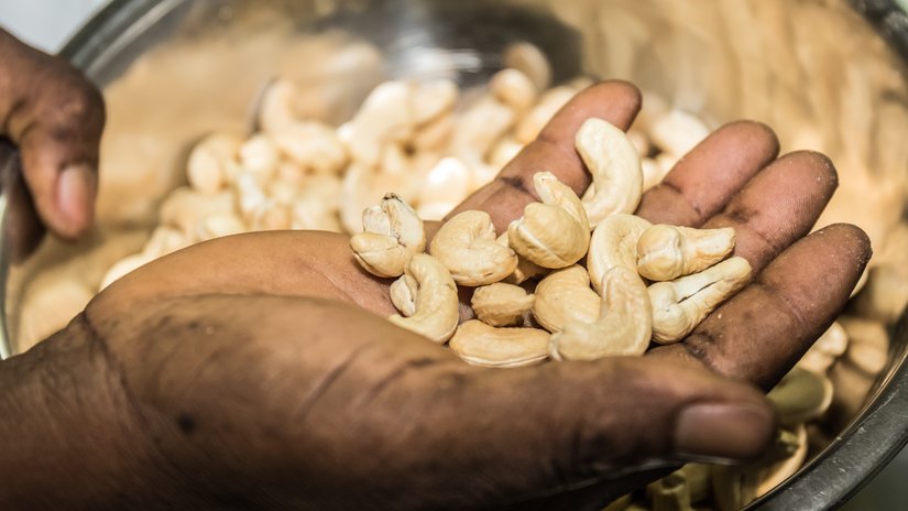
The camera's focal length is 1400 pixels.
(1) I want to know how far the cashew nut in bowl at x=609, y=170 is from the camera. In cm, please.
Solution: Approximately 35.9 centimetres.
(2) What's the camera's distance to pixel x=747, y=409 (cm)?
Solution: It's 24.8 centimetres away.
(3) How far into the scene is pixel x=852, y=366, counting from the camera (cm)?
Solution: Estimated at 37.6 centimetres.
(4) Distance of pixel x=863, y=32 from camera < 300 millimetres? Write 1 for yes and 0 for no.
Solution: 0
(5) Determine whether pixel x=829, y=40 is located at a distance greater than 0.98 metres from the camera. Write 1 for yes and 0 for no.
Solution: 0
